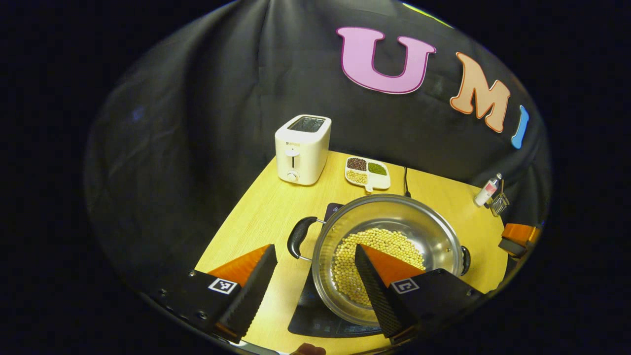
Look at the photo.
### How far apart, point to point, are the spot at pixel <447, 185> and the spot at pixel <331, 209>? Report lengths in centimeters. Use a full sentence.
The spot at pixel <331, 209> lies at a distance from the spot at pixel <447, 185> of about 53.8 centimeters.

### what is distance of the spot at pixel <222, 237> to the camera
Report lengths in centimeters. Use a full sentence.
In camera coordinates, the spot at pixel <222, 237> has a depth of 30.8 centimeters.

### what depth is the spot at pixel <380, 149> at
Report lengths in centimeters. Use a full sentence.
The distance between the lens and the spot at pixel <380, 149> is 53.7 centimeters.

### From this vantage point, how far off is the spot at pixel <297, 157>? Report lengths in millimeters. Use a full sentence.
The camera is separated from the spot at pixel <297, 157> by 395 millimeters.

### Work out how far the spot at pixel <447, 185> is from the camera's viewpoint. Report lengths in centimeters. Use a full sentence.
From where the picture was taken, the spot at pixel <447, 185> is about 49.8 centimeters away.

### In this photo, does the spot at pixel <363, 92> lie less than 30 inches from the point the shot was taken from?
yes

